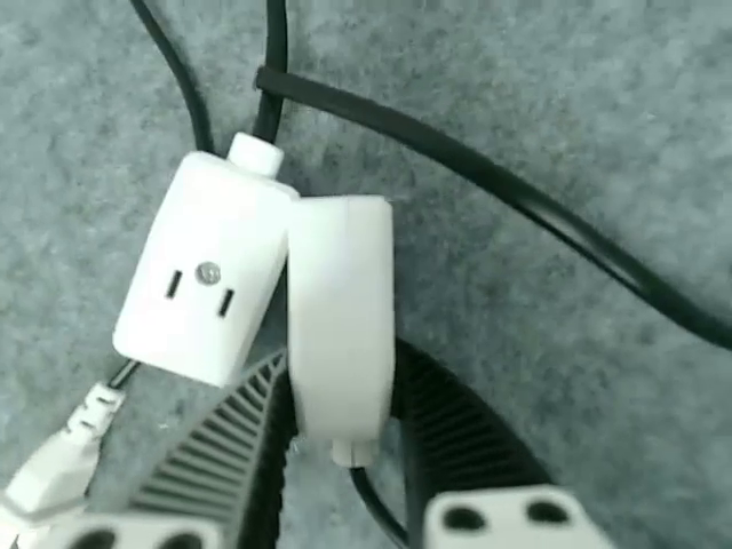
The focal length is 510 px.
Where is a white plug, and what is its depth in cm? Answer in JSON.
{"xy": [214, 254], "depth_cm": 11.0}
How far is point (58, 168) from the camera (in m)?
0.15
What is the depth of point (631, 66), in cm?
12.1
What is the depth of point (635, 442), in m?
0.12
